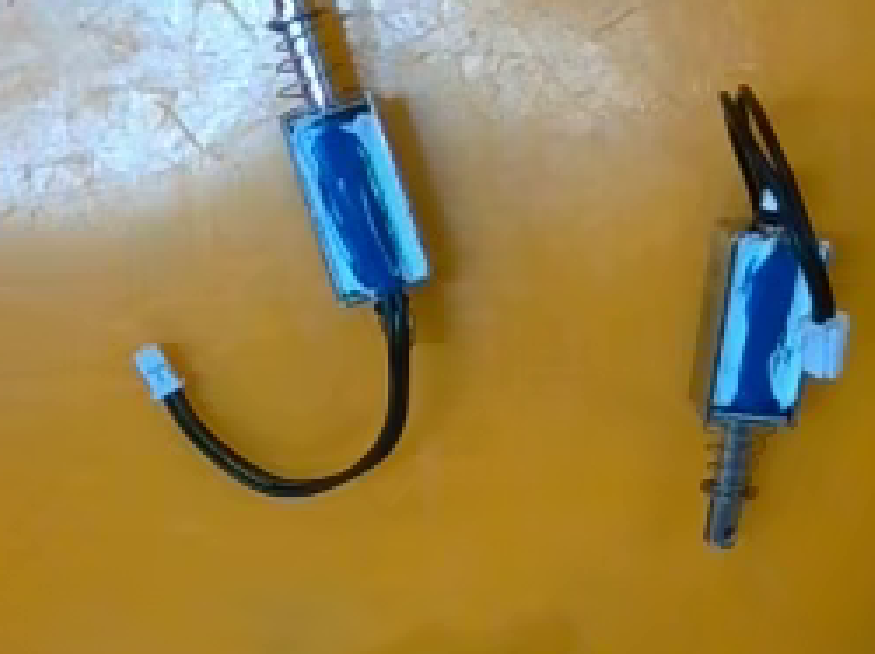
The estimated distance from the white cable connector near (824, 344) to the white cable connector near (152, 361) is 111 mm.
